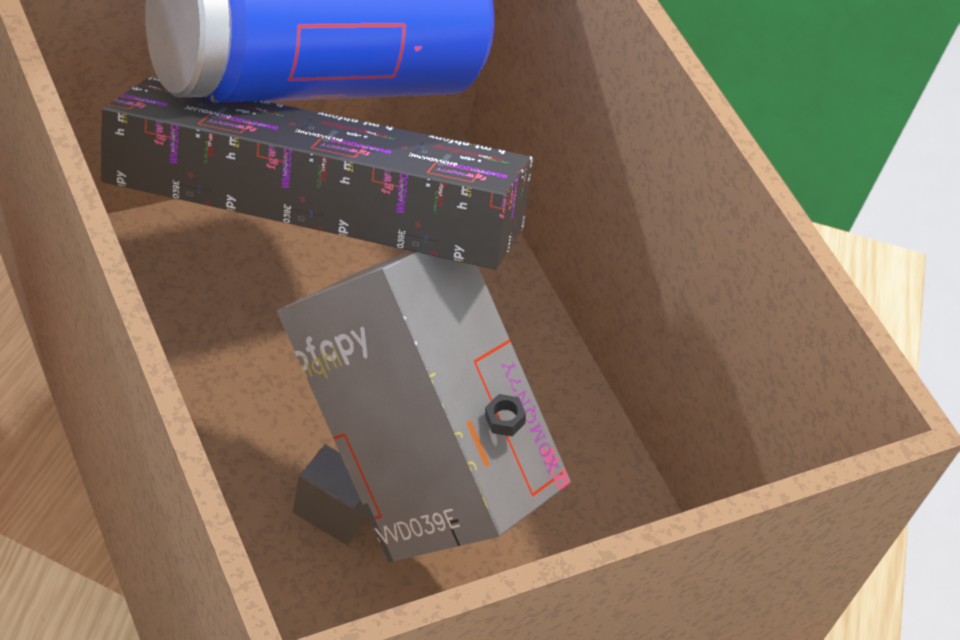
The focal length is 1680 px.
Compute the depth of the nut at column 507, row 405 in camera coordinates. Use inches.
29.6 inches
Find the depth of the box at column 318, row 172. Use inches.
29.3 inches
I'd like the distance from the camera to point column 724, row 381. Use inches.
32.4 inches
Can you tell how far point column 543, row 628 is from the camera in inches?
25.2 inches
